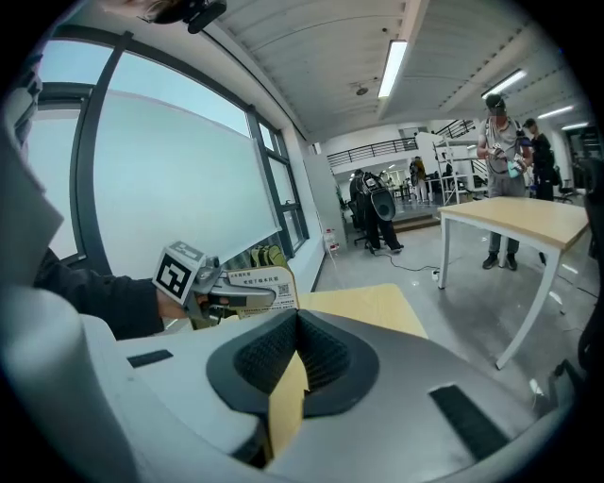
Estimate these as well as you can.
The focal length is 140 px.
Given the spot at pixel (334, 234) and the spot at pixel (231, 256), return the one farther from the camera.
The spot at pixel (334, 234)
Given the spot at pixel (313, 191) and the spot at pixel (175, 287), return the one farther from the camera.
The spot at pixel (313, 191)
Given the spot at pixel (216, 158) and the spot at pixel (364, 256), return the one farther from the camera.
The spot at pixel (364, 256)
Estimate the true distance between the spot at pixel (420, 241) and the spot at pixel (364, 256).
Around 1.05 m
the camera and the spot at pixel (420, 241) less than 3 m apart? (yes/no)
Yes
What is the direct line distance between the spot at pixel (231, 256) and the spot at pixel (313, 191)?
Around 1.86 m
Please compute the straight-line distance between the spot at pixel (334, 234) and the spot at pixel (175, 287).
Around 2.35 m
